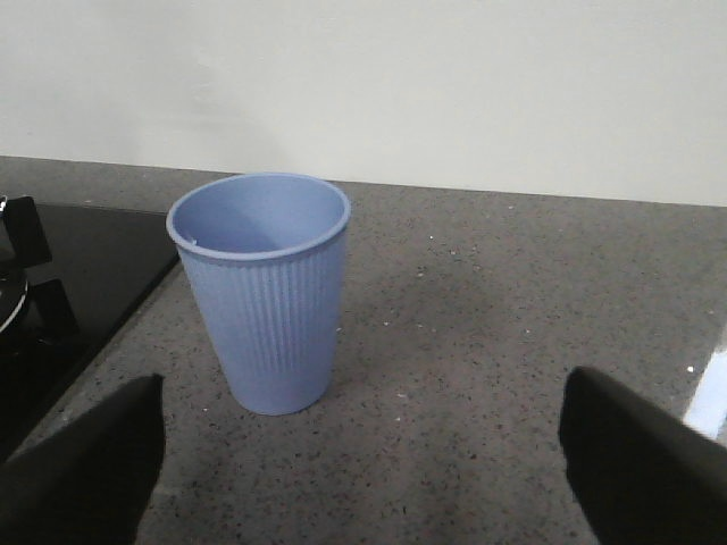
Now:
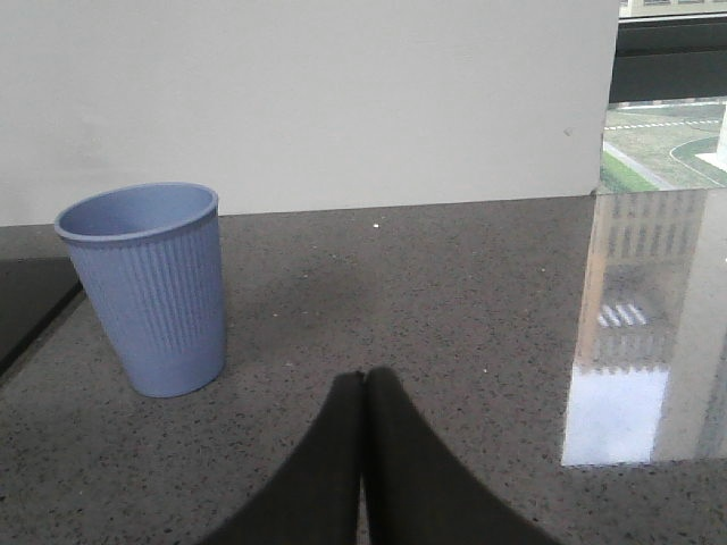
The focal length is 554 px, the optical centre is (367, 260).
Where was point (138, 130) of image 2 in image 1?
[254, 78]
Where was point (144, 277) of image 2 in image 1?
[261, 300]
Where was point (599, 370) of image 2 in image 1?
out of view
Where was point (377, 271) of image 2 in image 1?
[503, 282]
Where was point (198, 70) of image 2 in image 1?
[326, 18]
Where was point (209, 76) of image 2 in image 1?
[338, 25]
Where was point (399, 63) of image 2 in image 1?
[562, 27]
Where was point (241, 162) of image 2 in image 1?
[358, 126]
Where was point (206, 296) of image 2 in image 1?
[324, 320]
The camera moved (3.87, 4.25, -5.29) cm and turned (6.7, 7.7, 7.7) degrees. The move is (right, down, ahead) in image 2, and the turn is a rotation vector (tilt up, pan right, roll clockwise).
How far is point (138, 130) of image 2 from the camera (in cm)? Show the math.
Same point in image 1: (254, 78)
Lens distortion: small
Without the rotation = (254, 78) rotated by (-6.7, -7.7, -7.7) degrees = (159, 163)
Disparity in y = 163 - 130 = 33 px
Pixels from centre = 163 - 260 = -97 px
Depth = (focal length * move down - pixels from centre * move ahead) / disparity = (554 * 4.25 - (-97) * (-5.29)) / 33 = (2354.5 - 513.13) / 33 = 1841.37 / 33 = 55.8 cm
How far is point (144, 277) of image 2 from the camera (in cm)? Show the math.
Same point in image 1: (261, 300)
Lens distortion: small
Without the rotation = (261, 300) rotated by (-6.7, -7.7, -7.7) degrees = (190, 388)
Disparity in y = 388 - 277 = 111 px
Pixels from centre = 388 - 260 = 128 px
Depth = (focal length * move down - pixels from centre * move ahead) / disparity = (554 * 4.25 - 128 * (-5.29)) / 111 = (2354.5 - (-677.12)) / 111 = 3031.62 / 111 = 27.3 cm
